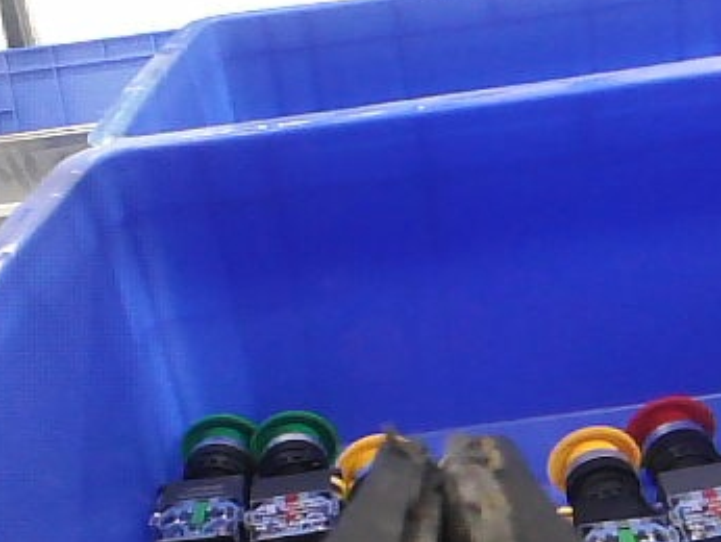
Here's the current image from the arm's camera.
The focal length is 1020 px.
the spot at <367, 299> depth value: 45.3 cm
greater camera distance (the spot at <509, 532>, the spot at <151, 251>): the spot at <151, 251>
lens-to-spot at <182, 417> distance: 46.5 cm
lens-to-spot at <599, 526> distance: 36.8 cm
depth order the spot at <121, 76> vs the spot at <130, 326> - farther: the spot at <121, 76>
d(the spot at <130, 326>, the spot at <509, 532>): 35.2 cm
